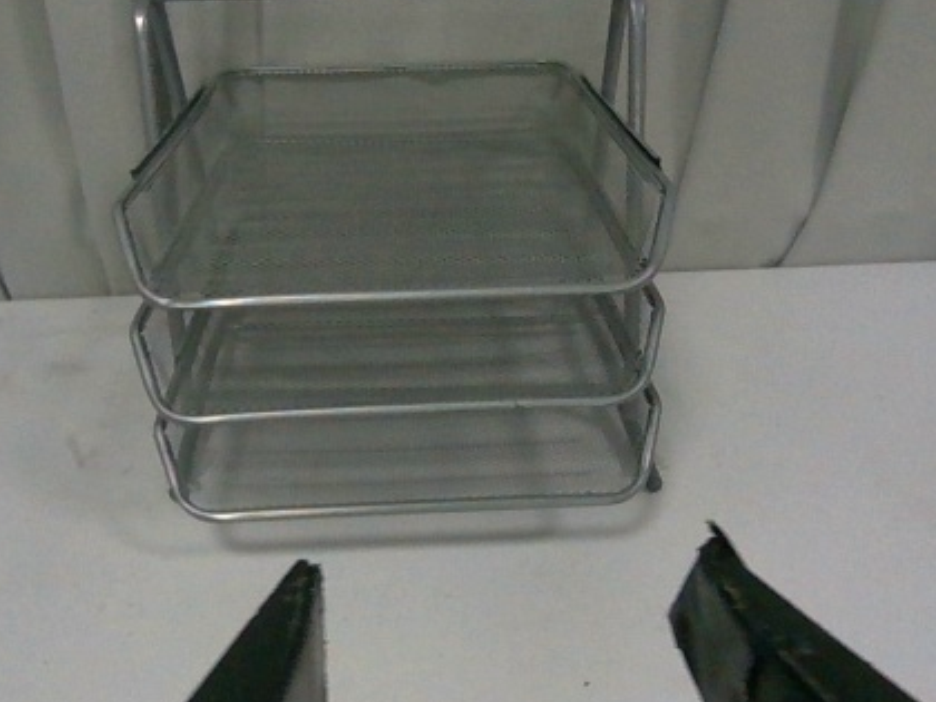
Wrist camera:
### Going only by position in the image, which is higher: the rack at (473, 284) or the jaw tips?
the rack at (473, 284)

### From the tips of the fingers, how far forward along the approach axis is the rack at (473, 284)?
roughly 302 mm

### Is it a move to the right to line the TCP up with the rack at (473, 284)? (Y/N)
Y

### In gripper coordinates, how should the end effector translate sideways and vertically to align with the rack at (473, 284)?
right: 28 mm; down: 102 mm

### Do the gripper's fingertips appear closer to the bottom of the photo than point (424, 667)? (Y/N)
N

